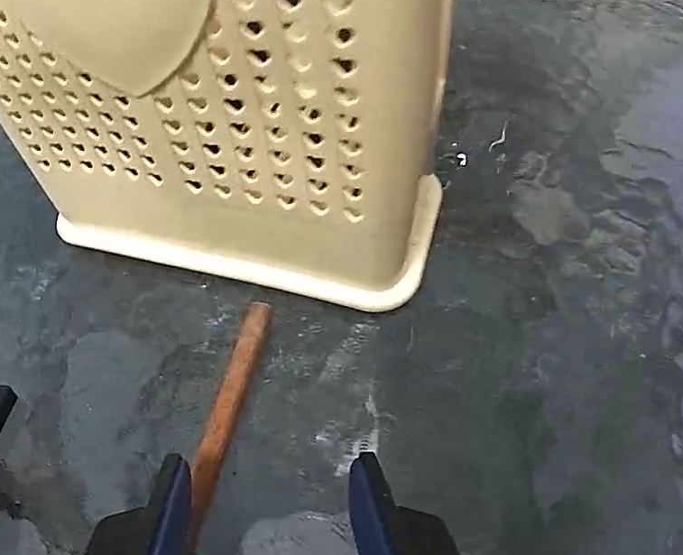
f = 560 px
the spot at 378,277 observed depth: 0.158 metres
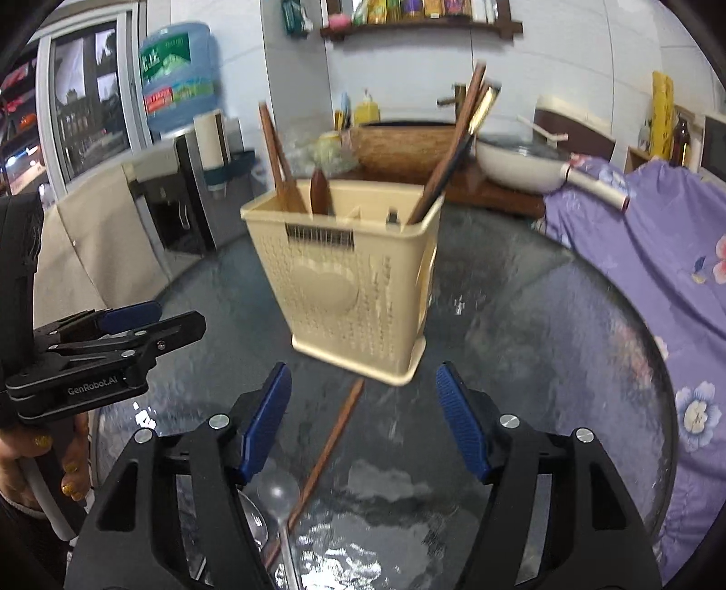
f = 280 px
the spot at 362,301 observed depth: 0.195 metres
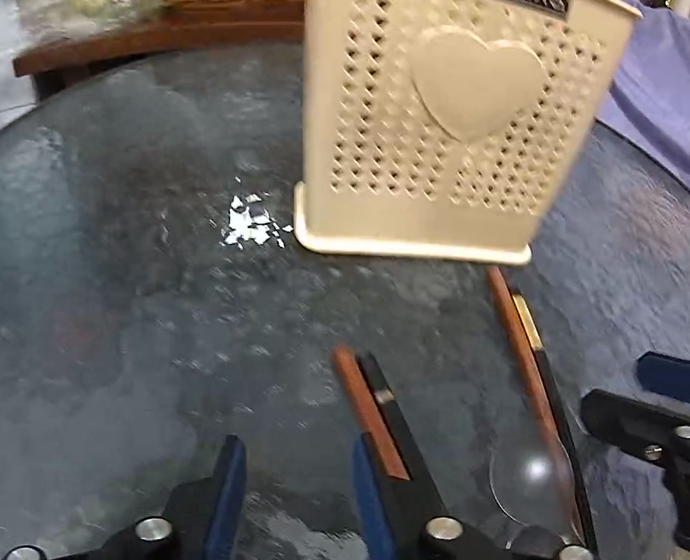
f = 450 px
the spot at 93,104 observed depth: 0.351 metres
